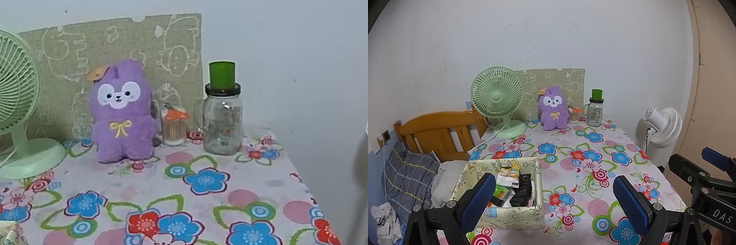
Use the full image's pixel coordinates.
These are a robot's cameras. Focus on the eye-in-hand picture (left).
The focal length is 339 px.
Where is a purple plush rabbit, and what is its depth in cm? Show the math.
Position in the image: (121, 116)
Endpoints: (91, 114), (151, 108)
Size in pixels = sqrt((151 - 91)^2 + (114 - 108)^2) = 60 px
Actual size ≈ 13.0 cm
Distance = focal length * actual size / size in pixels = 339 * 13.0 / 60 = 73.5 cm
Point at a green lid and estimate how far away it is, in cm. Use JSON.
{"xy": [223, 75], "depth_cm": 63.2}
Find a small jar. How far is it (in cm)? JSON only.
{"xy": [175, 126], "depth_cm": 73.4}
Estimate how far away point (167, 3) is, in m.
0.687
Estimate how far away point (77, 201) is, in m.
0.579
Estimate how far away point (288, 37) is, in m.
0.724
